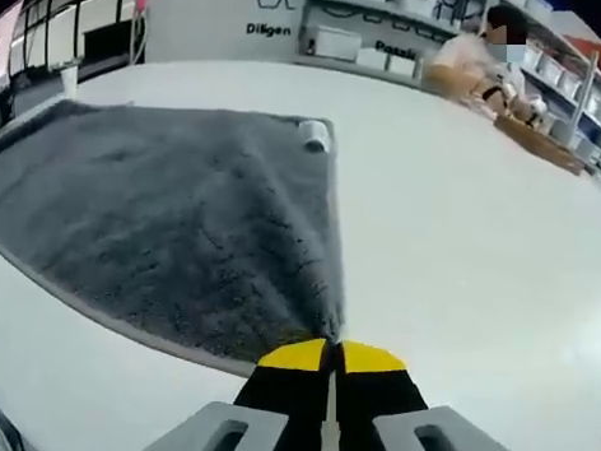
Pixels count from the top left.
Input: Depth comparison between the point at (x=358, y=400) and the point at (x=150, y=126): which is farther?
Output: the point at (x=150, y=126)
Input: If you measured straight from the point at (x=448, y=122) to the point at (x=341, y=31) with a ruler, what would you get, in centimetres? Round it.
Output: 189 cm
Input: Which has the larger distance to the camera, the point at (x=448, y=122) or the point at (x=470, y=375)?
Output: the point at (x=448, y=122)
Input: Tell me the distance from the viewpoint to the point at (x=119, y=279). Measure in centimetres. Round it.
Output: 13 cm
